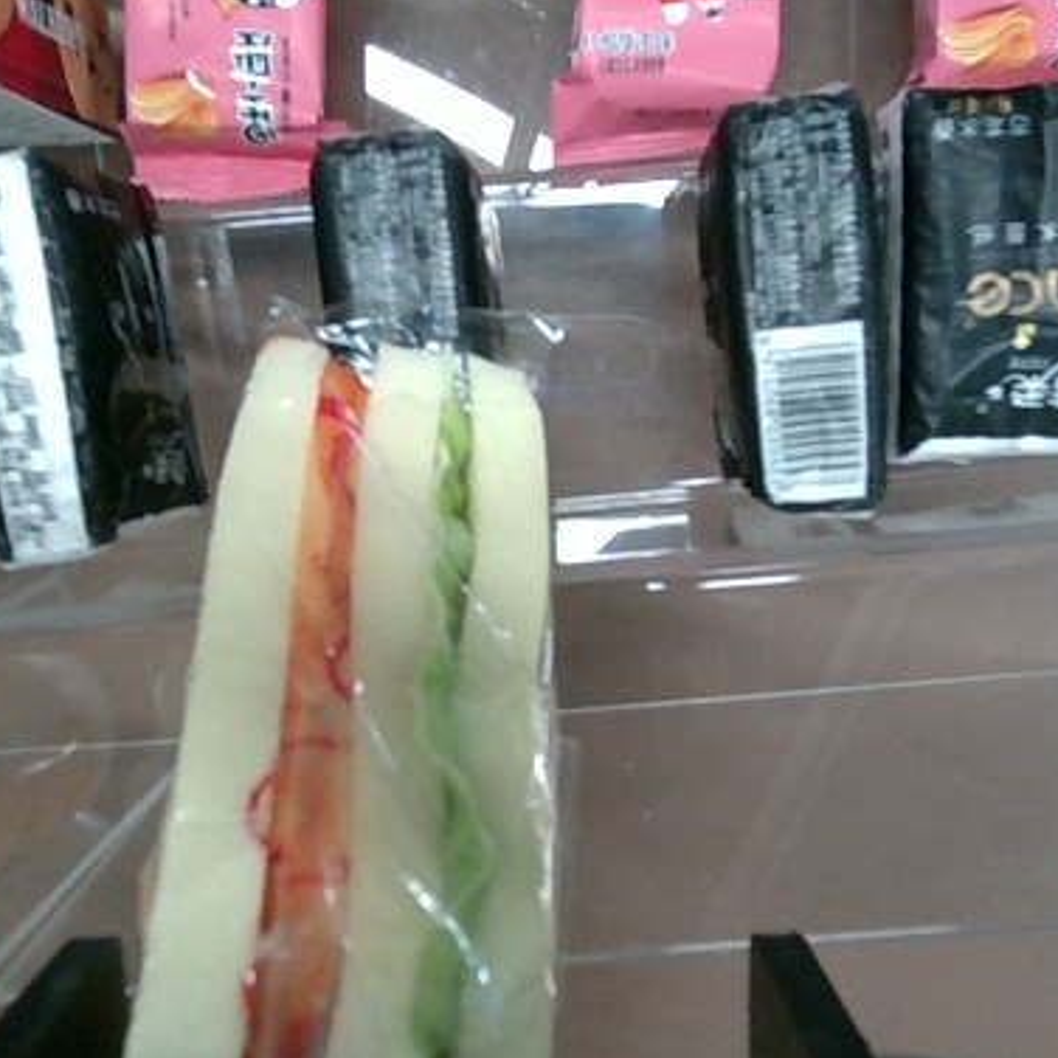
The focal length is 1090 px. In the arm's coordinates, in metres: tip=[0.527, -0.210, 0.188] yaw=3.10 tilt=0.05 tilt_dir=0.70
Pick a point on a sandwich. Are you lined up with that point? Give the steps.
Sandwich: at (344, 1003)
Where the gripper would land: (447, 948)
Offset right in the image ~ -0.008 m
Offset up in the image ~ 0.011 m (measured in the arm's xy plane; from this camera angle, the point appears below the landing spot)
Image right, in the arm's axes = (cos(yaw), sin(yaw)) = (cos(3.10), sin(3.10)) = (-0.999, 0.042)
Image up, in the arm's axes = (-sin(yaw), cos(yaw)) = (-0.042, -0.999)
Move = offset right * image right + offset up * image up = -0.008 * (-0.999, 0.042) + 0.011 * (-0.042, -0.999) = (0.008, -0.011) m
Target = tip + move = (0.527, -0.210) + (0.008, -0.011) = (0.535, -0.221) m
Length of the move = sqrt(0.008**2 + (-0.011)**2) = 0.014 m
Lined up (within 0.02 m)? 0.014 < 0.02, so yes
